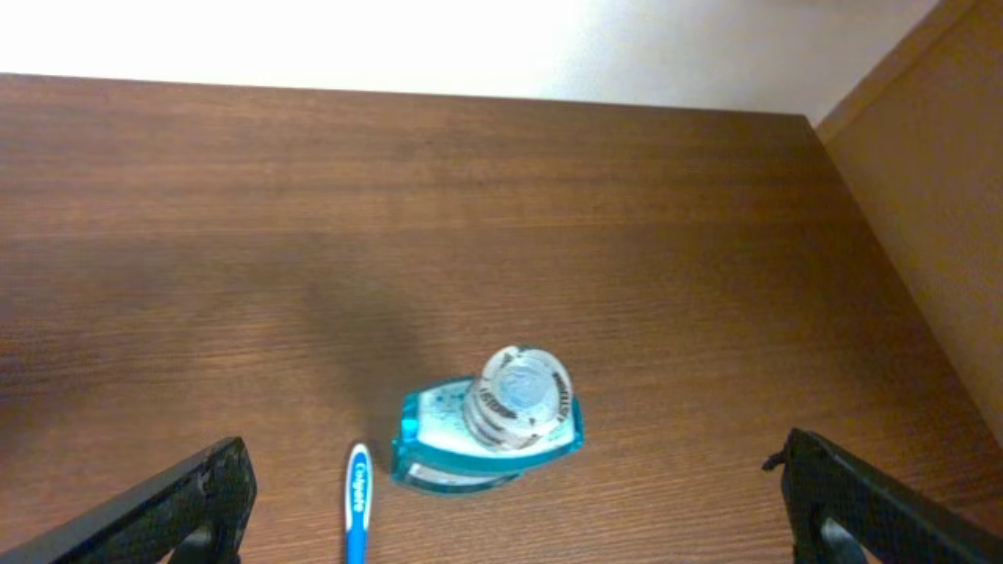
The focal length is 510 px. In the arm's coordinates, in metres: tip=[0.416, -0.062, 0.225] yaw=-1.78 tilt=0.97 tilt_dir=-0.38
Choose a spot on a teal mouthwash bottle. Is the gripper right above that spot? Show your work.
Teal mouthwash bottle: pixel (492, 423)
Going straight down, the gripper lands at: (401, 538)
Offset right in the picture ~ 0.017 m
Offset up in the picture ~ 0.027 m
Picture right, in the arm's axes = (cos(yaw), sin(yaw)) = (cos(-1.78), sin(-1.78)) = (-0.208, -0.978)
Picture up, in the arm's axes = (-sin(yaw), cos(yaw)) = (0.978, -0.208)
Move = offset right * picture right + offset up * picture up = 0.017 * (-0.208, -0.978) + 0.027 * (0.978, -0.208) = (0.023, -0.022) m
Goal = tip + move = (0.416, -0.062) + (0.023, -0.022) = (0.439, -0.084) m
Distance to move = sqrt(0.023**2 + (-0.022)**2) = 0.032 m
Lined up (within 0.02 m)? 0.032 >= 0.02, so no
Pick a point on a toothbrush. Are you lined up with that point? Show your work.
Toothbrush: pixel (361, 462)
Going straight down, the gripper lands at: (401, 538)
Offset right in the picture ~ -0.028 m
Offset up in the picture ~ 0.038 m
Picture right, in the arm's axes = (cos(yaw), sin(yaw)) = (cos(-1.78), sin(-1.78)) = (-0.208, -0.978)
Picture up, in the arm's axes = (-sin(yaw), cos(yaw)) = (0.978, -0.208)
Move = offset right * picture right + offset up * picture up = -0.028 * (-0.208, -0.978) + 0.038 * (0.978, -0.208) = (0.043, 0.019) m
Goal = tip + move = (0.416, -0.062) + (0.043, 0.019) = (0.459, -0.043) m
Distance to move = sqrt(0.043**2 + 0.019**2) = 0.047 m
Lined up (within 0.02 m)? 0.047 >= 0.02, so no
